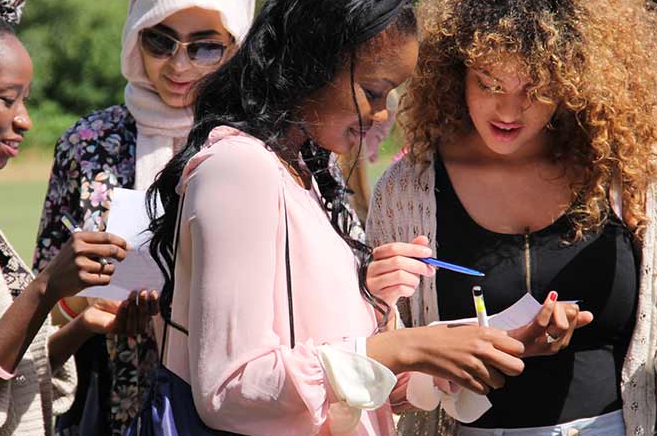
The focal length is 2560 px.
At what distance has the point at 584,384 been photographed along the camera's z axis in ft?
19.4

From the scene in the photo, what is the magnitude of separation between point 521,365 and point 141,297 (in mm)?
2193

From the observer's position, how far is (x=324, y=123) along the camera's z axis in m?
4.83

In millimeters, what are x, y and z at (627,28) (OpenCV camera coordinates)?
(714, -453, 6135)

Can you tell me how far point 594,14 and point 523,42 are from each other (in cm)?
22

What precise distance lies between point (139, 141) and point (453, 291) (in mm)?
2065

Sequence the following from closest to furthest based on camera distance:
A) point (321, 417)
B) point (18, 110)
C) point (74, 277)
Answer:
point (321, 417) < point (74, 277) < point (18, 110)

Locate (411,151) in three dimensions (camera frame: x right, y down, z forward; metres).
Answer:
(0.21, -0.17, 6.43)

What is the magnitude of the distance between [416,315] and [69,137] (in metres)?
2.02

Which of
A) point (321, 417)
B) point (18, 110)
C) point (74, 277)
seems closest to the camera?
point (321, 417)

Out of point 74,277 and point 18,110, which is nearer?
point 74,277

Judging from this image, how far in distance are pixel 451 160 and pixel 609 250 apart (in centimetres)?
59

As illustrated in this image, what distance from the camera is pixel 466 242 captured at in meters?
6.10

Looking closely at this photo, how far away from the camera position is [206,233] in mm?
4330

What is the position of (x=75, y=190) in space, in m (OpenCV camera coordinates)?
(-0.77, -0.08, 7.75)

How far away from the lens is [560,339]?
5.02m

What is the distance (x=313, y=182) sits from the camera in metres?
4.97

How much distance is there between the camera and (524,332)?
16.3 feet

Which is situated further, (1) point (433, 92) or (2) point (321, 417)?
(1) point (433, 92)

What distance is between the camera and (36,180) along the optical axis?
38700 mm

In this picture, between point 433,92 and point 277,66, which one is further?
point 433,92

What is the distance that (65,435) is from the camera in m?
7.83

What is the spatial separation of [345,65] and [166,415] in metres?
0.75
